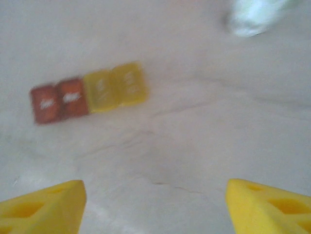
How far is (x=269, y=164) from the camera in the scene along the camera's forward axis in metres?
0.20

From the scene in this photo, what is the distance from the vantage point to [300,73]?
20.7cm

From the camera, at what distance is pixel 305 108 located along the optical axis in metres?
0.20

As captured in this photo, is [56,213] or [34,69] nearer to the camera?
[56,213]

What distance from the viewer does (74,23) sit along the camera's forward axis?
222 mm

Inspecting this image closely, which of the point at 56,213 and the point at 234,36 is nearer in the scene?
the point at 56,213

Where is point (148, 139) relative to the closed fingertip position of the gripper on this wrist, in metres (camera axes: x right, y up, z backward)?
(-0.007, 0.011, -0.116)

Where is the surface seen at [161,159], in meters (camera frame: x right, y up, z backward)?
(0.008, -0.045, -0.207)

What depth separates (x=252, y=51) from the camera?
211 millimetres

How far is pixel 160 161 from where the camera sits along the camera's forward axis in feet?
0.68

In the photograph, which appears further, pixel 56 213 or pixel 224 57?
pixel 224 57

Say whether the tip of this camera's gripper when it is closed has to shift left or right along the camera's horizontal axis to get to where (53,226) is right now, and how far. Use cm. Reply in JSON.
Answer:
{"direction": "left", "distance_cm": 3.6}

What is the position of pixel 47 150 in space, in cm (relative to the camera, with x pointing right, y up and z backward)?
(-11.8, -3.6, -21.2)

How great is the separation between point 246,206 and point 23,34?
275mm

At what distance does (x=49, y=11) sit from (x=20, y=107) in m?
0.12

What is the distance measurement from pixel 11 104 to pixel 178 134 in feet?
0.64

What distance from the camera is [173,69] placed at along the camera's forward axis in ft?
0.70

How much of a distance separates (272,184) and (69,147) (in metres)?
0.22

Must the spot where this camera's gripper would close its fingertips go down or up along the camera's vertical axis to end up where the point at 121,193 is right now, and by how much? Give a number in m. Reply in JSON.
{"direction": "down", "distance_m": 0.047}

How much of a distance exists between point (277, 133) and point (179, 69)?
0.13 metres

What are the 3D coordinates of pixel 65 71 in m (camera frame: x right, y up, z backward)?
(-0.101, 0.053, -0.218)

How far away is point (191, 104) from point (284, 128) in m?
0.10

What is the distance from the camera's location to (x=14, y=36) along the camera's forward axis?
224mm

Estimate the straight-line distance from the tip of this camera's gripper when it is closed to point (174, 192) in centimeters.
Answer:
12.1

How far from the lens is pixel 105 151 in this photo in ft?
0.69
